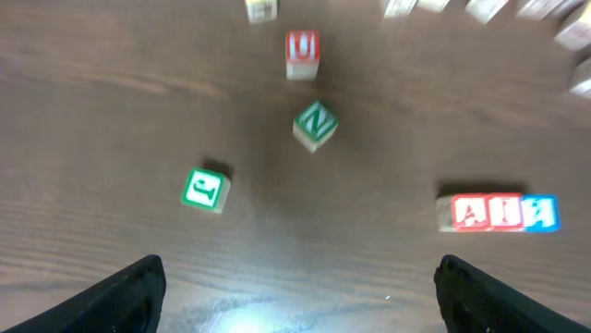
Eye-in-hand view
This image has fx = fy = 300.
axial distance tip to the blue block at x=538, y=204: 5.8 in.
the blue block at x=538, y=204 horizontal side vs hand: Right.
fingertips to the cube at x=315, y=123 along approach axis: 7.2 in.
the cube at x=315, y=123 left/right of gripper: Right.
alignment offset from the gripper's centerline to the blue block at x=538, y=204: Right 8.2 in; down 2.8 in.
